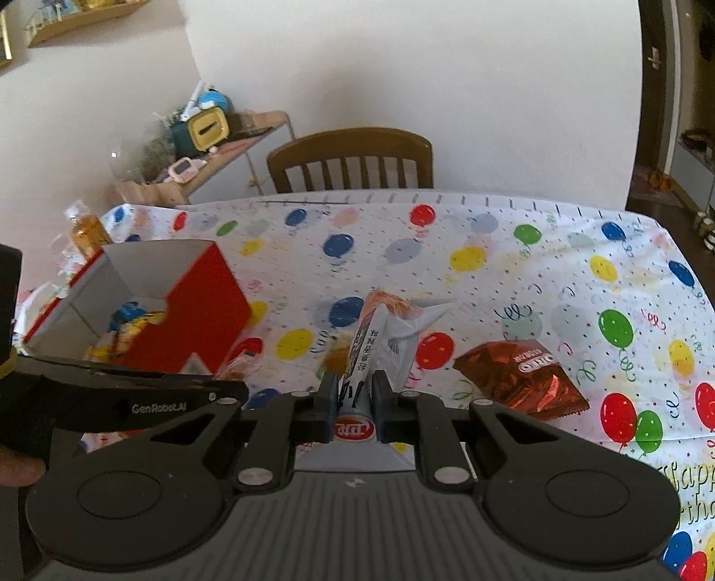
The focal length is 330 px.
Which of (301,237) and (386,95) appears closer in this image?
(301,237)

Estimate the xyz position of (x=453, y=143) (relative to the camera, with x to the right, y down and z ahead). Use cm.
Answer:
(33.4, -51.8, 100.1)

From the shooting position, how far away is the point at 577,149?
2.776 ft

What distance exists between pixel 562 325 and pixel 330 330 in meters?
0.239

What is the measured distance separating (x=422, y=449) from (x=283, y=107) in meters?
1.274

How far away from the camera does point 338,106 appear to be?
101.9 centimetres

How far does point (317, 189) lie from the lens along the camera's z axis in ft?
2.971

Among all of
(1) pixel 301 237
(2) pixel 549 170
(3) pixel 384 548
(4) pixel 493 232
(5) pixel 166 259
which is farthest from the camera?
(2) pixel 549 170

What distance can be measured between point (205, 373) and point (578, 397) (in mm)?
338

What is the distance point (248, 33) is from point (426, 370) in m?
1.243

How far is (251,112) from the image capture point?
1101mm

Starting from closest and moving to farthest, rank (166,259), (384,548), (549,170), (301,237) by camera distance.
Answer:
(384,548) → (166,259) → (301,237) → (549,170)

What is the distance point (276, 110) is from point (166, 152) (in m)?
0.443

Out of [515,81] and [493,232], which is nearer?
[493,232]

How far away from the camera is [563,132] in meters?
0.827

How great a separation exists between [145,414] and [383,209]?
0.441 m

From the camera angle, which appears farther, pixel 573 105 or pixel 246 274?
pixel 573 105

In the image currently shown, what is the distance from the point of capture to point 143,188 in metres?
0.652

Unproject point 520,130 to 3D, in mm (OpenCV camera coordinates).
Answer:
(539, -542, 886)

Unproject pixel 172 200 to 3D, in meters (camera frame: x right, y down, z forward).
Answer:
(-0.444, -0.241, 0.711)

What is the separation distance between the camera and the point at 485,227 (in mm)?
418

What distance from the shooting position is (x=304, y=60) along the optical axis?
92.0 centimetres

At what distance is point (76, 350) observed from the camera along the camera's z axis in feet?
1.221
